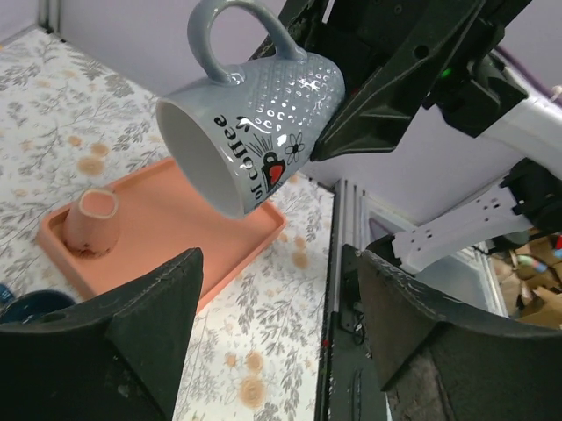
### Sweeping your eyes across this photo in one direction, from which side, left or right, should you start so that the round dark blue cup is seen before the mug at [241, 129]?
left

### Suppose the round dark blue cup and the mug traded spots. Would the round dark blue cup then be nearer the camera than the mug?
yes

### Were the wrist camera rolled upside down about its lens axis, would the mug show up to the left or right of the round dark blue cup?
left

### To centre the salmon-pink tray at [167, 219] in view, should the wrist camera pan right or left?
left

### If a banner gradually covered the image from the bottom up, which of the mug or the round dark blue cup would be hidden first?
the round dark blue cup

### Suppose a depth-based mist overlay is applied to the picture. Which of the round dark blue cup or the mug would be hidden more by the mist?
the round dark blue cup

